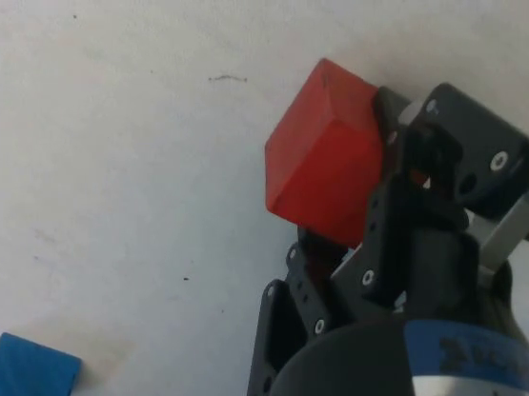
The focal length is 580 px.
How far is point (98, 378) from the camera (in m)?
0.381
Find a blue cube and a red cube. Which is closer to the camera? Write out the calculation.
Blue cube: pixel (25, 392), depth ≈ 33.1 cm
Red cube: pixel (320, 157), depth ≈ 21.3 cm
Depths: 21.3 < 33.1
Closer: red cube
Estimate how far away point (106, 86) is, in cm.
24.7
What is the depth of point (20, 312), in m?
0.337
